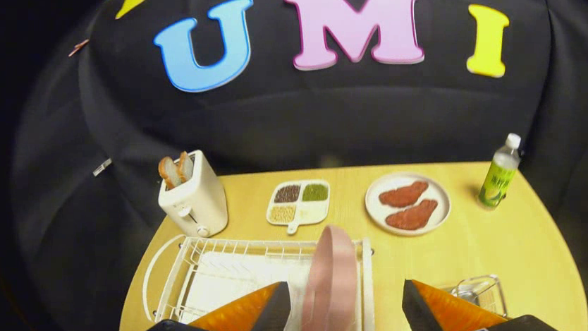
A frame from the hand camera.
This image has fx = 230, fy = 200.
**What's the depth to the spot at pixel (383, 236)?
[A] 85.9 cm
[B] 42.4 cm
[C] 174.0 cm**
B

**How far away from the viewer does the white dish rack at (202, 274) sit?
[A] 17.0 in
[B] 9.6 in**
A

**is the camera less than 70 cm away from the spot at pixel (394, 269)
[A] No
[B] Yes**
B

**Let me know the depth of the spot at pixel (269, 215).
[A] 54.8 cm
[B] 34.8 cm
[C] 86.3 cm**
A

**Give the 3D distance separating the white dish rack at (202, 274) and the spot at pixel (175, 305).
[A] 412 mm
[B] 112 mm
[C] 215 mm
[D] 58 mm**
B

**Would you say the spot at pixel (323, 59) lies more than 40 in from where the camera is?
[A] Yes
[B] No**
B

